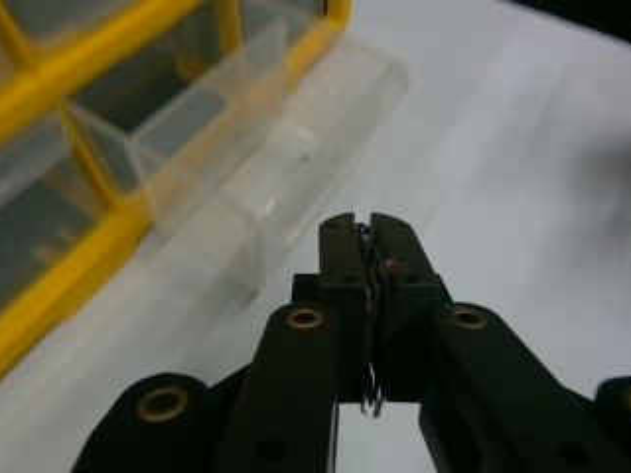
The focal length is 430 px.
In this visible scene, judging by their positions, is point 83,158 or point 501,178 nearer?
point 83,158

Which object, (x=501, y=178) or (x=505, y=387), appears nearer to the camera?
(x=505, y=387)

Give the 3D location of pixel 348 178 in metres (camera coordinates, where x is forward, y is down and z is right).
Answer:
(0.301, -0.041, 0.023)

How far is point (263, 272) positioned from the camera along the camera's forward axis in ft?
0.69

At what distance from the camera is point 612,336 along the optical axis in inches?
10.01

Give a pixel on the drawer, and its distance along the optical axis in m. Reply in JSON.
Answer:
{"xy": [198, 119], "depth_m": 0.213}

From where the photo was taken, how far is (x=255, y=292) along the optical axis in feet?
0.82

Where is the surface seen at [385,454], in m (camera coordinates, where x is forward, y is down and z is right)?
(0.213, 0.109, 0.035)

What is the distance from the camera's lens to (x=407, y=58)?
374mm

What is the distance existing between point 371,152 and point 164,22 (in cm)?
16.4

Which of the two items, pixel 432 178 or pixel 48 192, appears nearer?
pixel 48 192

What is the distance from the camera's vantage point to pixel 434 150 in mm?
320

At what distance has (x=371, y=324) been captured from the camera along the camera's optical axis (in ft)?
0.27

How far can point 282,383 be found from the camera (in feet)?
0.19

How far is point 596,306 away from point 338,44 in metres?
0.22

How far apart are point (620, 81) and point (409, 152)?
0.747 ft

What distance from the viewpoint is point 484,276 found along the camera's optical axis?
0.27 m

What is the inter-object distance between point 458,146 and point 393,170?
0.195 feet
